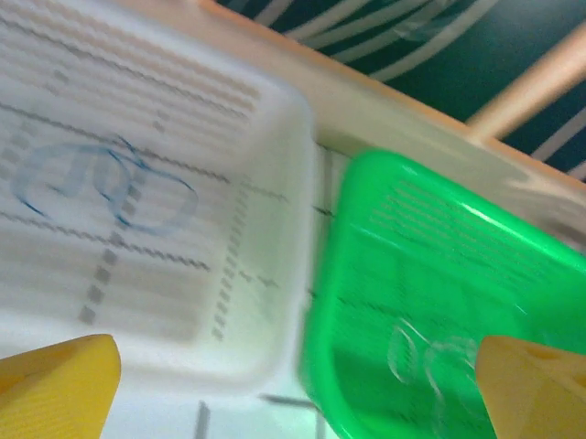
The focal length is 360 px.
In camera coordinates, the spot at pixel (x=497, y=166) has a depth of 0.470 metres.
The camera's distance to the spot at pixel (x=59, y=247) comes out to 0.279 metres.
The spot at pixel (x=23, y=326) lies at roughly 0.248 metres from the camera.
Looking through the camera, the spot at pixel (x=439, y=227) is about 0.405 metres away.
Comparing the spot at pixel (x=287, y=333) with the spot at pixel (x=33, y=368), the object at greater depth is the spot at pixel (x=287, y=333).
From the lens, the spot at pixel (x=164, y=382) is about 0.177 metres away.
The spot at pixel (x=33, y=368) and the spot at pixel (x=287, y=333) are 0.156 metres apart.
